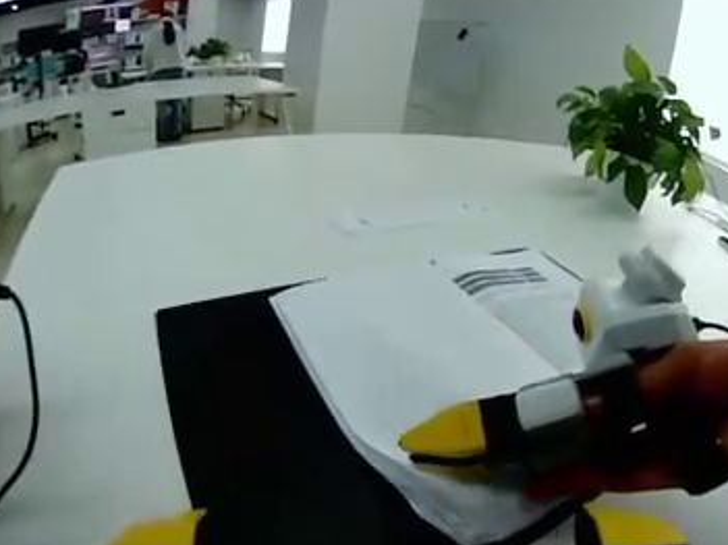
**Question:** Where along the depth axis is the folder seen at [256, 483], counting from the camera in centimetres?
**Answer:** 23.8 centimeters.

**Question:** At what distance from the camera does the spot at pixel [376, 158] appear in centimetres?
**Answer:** 95.1 centimeters.

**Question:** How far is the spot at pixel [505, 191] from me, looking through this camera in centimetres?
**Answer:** 84.0 centimeters.

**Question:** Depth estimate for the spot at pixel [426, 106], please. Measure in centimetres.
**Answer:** 364.3 centimeters.

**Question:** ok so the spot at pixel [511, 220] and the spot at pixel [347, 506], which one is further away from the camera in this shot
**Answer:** The spot at pixel [511, 220].

